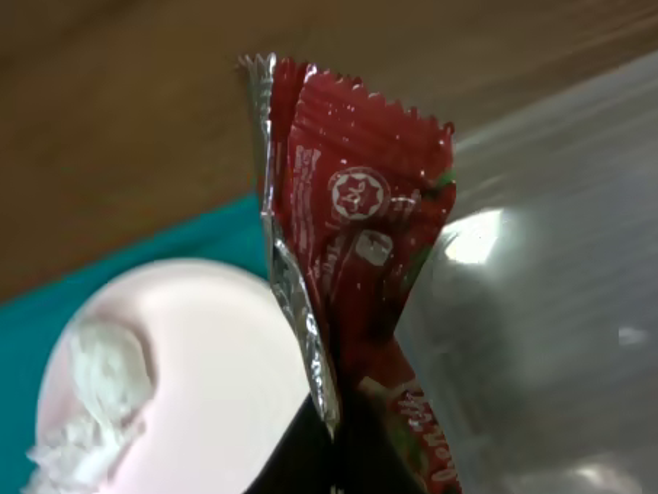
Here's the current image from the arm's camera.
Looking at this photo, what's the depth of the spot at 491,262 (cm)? 23.5 cm
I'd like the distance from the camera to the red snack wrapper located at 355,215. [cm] 8.3 cm
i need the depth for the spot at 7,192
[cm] 32.0 cm
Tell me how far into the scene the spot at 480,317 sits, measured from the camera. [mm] 234 mm
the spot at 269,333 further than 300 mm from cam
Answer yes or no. no
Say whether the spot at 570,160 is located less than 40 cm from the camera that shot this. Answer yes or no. yes
